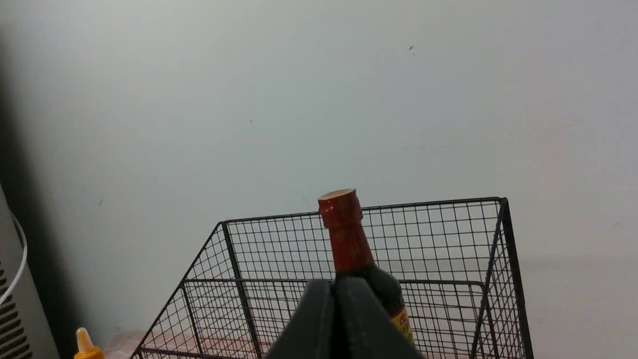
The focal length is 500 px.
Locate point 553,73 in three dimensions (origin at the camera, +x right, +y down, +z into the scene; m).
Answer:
(0.232, -0.105, 0.502)

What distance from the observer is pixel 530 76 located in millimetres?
514

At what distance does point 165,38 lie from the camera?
74.0cm

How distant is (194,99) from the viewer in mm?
749

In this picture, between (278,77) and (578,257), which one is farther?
(278,77)

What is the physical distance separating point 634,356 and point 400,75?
1.329ft

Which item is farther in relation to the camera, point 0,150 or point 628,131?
point 0,150

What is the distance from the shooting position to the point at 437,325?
65.3cm

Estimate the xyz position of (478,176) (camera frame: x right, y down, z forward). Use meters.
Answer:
(0.182, -0.003, 0.575)

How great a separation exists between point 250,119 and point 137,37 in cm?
22.6

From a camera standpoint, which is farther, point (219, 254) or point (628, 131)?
point (219, 254)

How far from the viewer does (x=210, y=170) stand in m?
0.777

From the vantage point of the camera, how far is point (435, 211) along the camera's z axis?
0.615m

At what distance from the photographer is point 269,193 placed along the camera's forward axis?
29.03 inches

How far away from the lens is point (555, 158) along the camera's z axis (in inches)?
20.71

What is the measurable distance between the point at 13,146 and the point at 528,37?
95.9 centimetres

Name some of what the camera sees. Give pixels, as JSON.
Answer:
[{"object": "soy-sauce bottle", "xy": [350, 242]}]

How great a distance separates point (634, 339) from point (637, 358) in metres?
0.024
